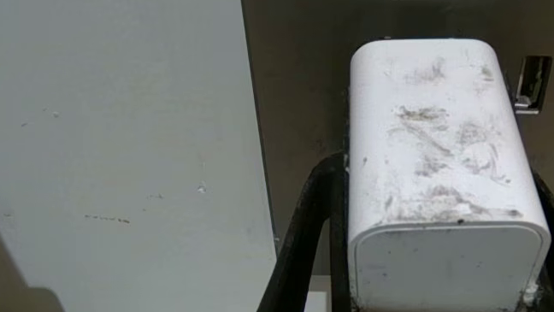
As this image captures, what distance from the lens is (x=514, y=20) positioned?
0.110m

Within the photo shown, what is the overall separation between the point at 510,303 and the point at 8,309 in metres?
0.187

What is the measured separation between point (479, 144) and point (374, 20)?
0.129 feet

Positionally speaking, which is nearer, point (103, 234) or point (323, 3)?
point (323, 3)

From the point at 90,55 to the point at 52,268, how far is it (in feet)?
0.279

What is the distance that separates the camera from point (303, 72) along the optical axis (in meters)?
0.126

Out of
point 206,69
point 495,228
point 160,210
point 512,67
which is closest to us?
point 495,228

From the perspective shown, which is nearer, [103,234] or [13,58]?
[13,58]

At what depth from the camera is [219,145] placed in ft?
0.509

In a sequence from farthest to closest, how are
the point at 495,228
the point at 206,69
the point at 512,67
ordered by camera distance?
1. the point at 206,69
2. the point at 512,67
3. the point at 495,228

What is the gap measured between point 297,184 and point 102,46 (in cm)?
5.8

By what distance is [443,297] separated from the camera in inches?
3.68

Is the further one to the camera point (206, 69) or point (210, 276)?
point (210, 276)

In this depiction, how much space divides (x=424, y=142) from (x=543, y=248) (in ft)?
0.087

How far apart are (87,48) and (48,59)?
0.039 ft

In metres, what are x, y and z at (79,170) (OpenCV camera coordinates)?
(-0.055, 0.005, 0.171)

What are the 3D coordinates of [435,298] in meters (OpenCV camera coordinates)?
(0.028, 0.025, 0.094)

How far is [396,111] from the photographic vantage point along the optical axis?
99 millimetres

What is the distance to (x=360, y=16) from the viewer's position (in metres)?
0.117

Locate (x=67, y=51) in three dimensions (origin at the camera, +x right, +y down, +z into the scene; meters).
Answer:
(-0.050, -0.025, 0.149)

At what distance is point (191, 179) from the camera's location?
16.4 centimetres

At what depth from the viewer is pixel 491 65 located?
0.337 ft

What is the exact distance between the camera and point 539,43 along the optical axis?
0.364 feet
